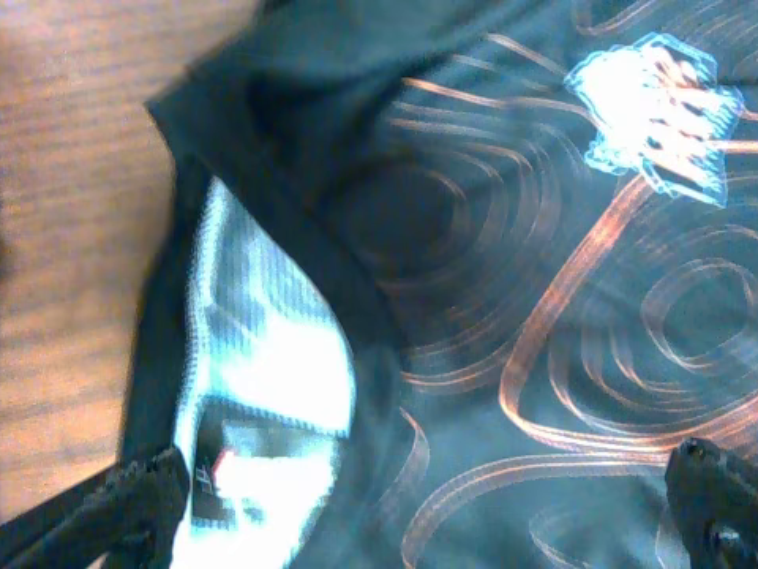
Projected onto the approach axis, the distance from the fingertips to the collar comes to 5.9 centimetres.
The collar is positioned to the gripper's left.
